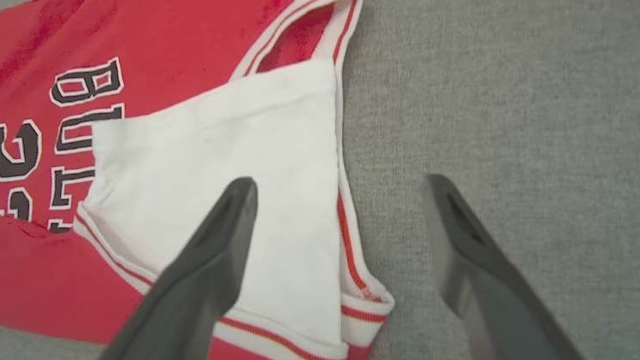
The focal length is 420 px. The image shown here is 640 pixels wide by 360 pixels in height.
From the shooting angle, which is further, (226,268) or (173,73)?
(173,73)

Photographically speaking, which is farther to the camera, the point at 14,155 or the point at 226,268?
the point at 14,155

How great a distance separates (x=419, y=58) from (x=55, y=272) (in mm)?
224

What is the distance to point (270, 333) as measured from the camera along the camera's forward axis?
167mm

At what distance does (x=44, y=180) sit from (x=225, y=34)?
147 mm

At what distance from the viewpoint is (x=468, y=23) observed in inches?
6.92

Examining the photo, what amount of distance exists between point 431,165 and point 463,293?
9.6 cm

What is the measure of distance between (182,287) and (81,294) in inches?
7.39

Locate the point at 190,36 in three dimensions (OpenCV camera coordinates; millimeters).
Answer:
(-73, -80, 232)

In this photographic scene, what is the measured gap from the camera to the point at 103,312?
0.218 m

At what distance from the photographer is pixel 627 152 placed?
0.145 meters

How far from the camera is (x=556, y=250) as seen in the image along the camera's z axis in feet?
0.489

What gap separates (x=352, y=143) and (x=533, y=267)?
8.5 cm

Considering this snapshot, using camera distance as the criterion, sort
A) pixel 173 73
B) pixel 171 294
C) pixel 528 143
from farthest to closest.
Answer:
1. pixel 173 73
2. pixel 528 143
3. pixel 171 294

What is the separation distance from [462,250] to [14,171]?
299mm

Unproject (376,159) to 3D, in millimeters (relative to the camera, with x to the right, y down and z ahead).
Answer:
(24, -9, 181)

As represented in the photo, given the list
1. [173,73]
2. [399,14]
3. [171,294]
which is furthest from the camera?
[173,73]

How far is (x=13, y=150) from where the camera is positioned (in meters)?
0.278

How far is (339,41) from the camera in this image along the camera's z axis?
0.622 feet

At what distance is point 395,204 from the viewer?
174 mm

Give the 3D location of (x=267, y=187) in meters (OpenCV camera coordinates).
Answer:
(-0.023, 0.003, 0.184)

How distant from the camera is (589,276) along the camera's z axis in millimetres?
144

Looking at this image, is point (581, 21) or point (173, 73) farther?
point (173, 73)
